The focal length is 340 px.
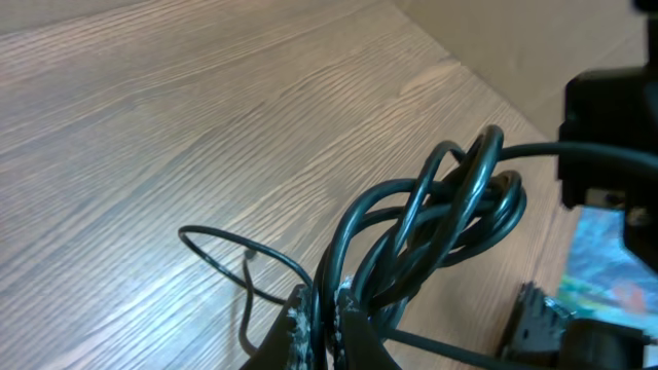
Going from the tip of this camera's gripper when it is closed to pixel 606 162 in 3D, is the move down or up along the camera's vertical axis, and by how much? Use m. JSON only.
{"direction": "up", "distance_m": 0.043}

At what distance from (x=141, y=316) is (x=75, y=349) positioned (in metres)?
0.06

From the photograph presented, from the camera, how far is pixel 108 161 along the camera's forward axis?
0.39m

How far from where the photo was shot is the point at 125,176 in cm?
38.8

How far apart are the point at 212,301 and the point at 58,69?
357mm

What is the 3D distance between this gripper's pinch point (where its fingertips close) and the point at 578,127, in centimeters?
13.0

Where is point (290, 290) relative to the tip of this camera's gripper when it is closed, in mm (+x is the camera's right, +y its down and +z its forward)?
(-46, 90, 298)

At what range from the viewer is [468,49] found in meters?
0.77

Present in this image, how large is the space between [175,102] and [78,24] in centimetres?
17.8

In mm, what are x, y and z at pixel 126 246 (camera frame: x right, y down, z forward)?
(-216, 65, 354)

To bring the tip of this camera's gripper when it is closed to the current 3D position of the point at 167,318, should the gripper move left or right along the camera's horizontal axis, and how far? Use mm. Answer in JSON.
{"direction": "left", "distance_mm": 164}

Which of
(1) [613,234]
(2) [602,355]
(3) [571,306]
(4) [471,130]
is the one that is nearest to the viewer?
(2) [602,355]

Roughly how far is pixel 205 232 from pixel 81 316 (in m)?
0.14

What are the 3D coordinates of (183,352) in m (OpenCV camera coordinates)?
(-0.144, 0.164, 0.327)

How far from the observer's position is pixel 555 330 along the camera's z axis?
0.47m

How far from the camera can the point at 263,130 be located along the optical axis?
1.609ft

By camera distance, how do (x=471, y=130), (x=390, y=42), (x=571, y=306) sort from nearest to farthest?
(x=471, y=130) < (x=390, y=42) < (x=571, y=306)

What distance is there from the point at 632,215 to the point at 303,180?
374mm

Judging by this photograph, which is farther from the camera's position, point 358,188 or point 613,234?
point 613,234

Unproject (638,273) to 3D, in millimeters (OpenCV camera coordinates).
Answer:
(761, 218, 815)

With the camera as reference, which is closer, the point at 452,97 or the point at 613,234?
the point at 452,97

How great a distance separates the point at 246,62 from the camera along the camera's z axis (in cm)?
54.3

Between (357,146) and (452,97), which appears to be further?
(452,97)

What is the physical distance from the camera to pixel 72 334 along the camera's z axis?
0.994 ft

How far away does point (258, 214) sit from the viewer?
424 millimetres

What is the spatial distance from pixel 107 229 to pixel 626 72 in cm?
42.8

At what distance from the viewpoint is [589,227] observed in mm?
826
